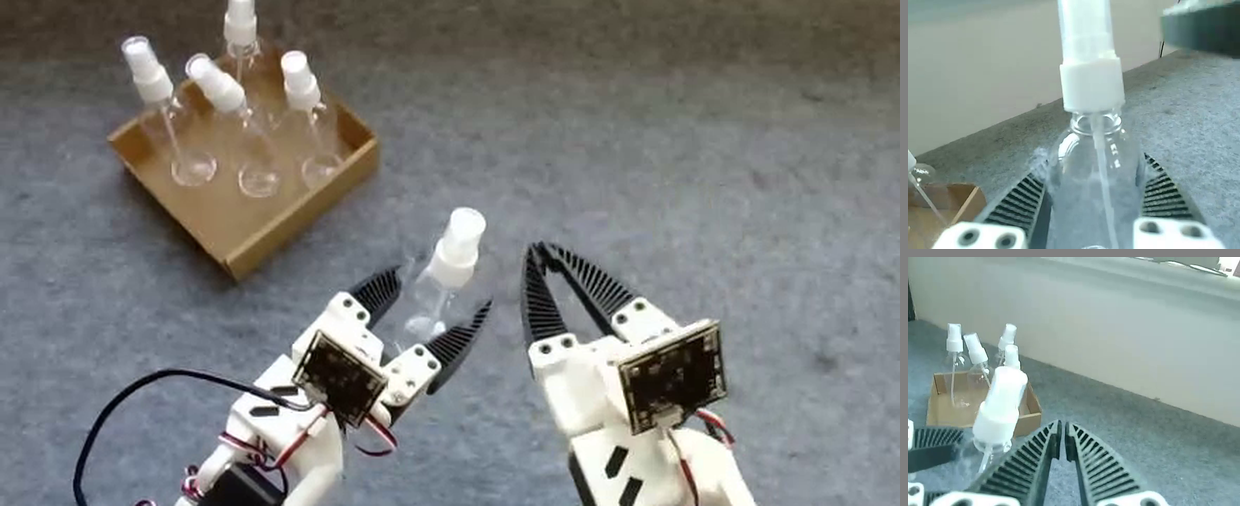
Q: Taking 20 cm as the threshold, is the bottle at pixel 1092,176 beyond it from the camera? Answer yes or no.
A: no
Q: Depth to pixel 1074,233, please. (in centimeters)
A: 10.3 cm
Q: please estimate depth for pixel 911,146
(in centimeters)
A: 42.1 cm
Q: I need to know which of pixel 1180,77 and pixel 970,84 is farther from the camera.
A: pixel 1180,77
